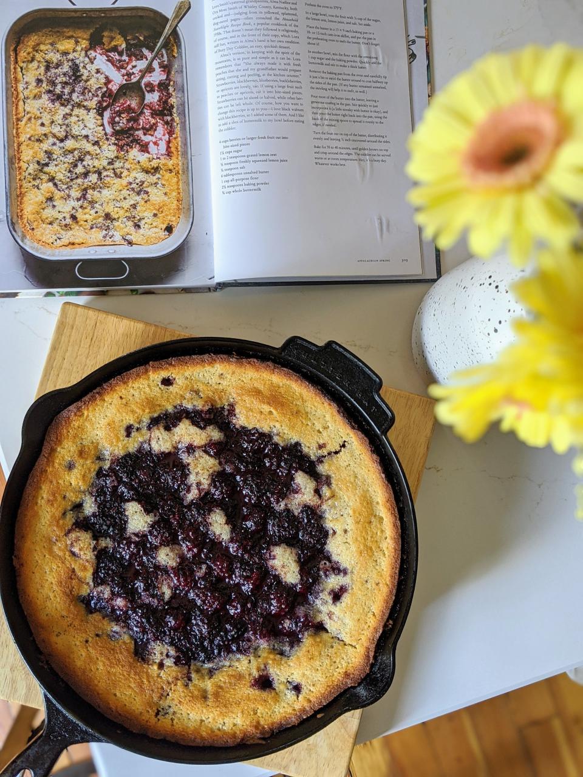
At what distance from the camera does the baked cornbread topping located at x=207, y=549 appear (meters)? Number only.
0.657
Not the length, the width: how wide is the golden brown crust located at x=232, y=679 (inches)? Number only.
11.9
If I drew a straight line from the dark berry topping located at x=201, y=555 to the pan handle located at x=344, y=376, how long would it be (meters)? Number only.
0.179
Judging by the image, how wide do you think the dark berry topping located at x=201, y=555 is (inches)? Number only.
7.9
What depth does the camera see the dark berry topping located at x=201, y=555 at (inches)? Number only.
25.8
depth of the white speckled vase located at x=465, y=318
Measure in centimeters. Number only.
61.4
